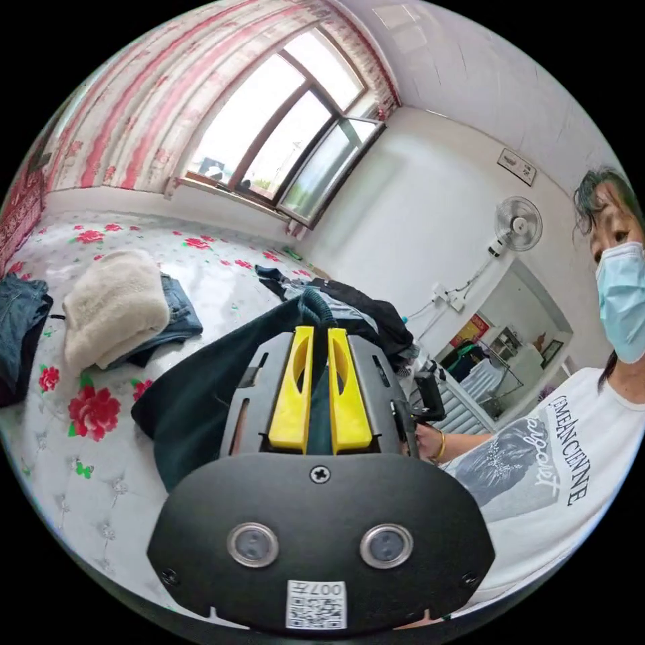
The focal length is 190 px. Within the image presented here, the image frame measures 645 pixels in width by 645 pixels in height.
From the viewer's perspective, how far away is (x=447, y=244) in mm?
1510

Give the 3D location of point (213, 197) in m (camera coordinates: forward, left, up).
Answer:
(1.210, 0.933, 1.087)

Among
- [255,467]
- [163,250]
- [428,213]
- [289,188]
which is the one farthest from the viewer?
[289,188]

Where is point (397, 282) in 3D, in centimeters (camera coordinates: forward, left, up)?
(183.6, -76.0, 46.0)

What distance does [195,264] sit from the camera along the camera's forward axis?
893mm

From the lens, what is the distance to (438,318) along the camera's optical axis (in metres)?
1.678

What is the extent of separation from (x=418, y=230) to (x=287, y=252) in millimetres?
1557

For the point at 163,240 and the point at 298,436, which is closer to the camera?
the point at 298,436

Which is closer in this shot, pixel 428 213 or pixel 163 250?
pixel 163 250

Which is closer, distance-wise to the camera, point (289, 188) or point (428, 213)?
point (428, 213)

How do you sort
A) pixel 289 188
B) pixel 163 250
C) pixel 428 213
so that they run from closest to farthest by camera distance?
pixel 163 250
pixel 428 213
pixel 289 188

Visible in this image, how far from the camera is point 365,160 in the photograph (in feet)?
5.584

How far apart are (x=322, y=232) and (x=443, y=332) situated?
1791 mm

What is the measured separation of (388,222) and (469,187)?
991mm

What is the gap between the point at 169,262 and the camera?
75.8 cm

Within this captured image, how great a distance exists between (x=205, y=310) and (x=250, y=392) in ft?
2.480

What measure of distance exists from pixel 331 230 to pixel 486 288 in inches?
71.02

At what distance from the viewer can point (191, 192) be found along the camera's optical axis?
3.400 feet

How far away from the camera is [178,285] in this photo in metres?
0.570

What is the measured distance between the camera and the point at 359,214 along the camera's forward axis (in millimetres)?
1890

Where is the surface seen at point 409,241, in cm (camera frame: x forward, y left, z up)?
(169.8, -87.4, 87.1)

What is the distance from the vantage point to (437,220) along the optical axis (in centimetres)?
151.1

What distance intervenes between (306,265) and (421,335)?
1.526 metres
